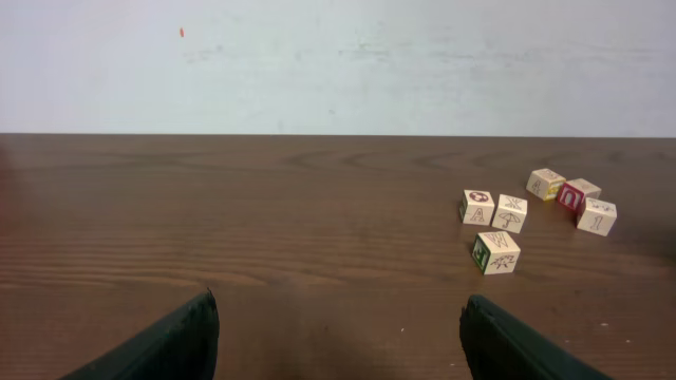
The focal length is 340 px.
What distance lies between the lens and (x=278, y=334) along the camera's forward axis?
0.27m

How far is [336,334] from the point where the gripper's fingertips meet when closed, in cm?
19.4

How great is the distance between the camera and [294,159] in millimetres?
522

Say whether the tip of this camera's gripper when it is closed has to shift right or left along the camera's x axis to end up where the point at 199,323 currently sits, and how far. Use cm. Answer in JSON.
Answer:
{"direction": "left", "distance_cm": 3.5}

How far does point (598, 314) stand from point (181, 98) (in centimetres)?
61.1

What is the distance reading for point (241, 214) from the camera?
0.40 metres

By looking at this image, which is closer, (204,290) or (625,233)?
(204,290)

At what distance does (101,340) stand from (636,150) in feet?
2.58

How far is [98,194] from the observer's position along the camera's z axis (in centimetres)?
42.9

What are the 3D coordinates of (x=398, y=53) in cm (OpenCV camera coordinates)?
(9.1, -21.6, 53.7)

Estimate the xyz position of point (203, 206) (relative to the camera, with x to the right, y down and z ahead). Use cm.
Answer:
(-16.6, 1.9, 41.4)

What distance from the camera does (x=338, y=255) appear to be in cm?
34.6

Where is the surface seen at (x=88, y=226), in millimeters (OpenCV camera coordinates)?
(-279, 39, 376)

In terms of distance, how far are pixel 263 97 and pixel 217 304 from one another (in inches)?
14.59

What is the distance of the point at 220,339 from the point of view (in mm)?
264

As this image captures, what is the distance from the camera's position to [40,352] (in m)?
0.25

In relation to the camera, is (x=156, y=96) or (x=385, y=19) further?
(x=156, y=96)

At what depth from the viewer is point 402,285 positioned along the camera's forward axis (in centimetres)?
31.6

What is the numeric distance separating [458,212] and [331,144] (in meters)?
0.25

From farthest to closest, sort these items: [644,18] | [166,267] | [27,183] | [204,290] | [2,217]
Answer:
[644,18] > [27,183] > [2,217] > [166,267] > [204,290]

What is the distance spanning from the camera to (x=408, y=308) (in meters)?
0.29

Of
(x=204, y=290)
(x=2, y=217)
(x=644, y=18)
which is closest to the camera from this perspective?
(x=204, y=290)

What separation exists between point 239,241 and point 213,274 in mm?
49

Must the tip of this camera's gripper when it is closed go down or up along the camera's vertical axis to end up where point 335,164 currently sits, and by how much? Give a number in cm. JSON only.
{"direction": "up", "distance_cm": 7.4}

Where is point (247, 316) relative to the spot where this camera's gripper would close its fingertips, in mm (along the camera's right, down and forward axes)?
(-76, 70, 188)

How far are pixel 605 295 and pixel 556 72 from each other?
1.306 feet
